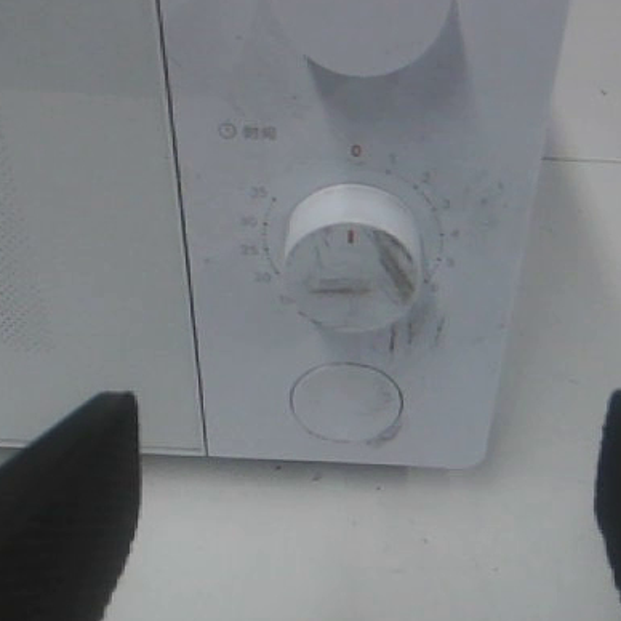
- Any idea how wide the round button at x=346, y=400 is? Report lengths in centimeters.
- 3.6 cm
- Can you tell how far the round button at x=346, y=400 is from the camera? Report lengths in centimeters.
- 25.5 cm
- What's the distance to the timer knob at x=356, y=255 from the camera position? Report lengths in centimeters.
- 20.2 cm
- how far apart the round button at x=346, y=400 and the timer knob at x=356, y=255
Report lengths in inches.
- 2.8 in
